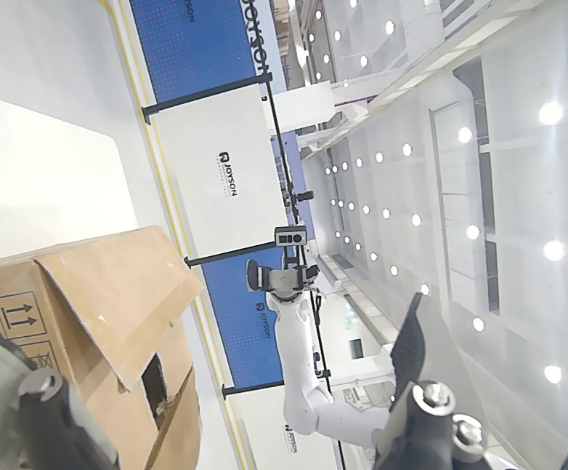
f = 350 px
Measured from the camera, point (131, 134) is 267 cm away.
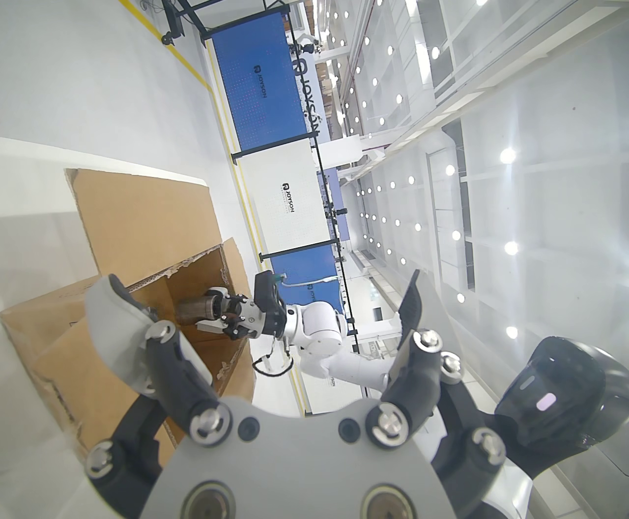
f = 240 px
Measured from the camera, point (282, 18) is 267 cm away.
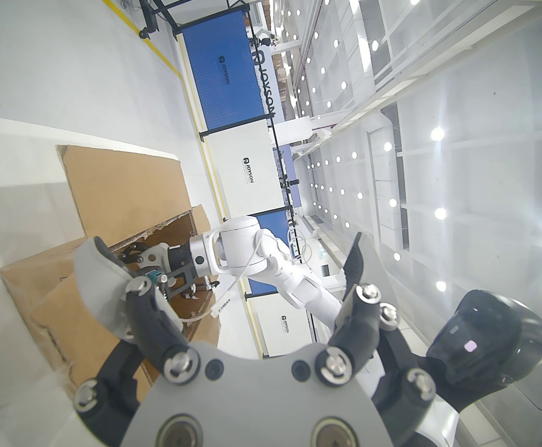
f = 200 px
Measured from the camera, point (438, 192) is 379 cm away.
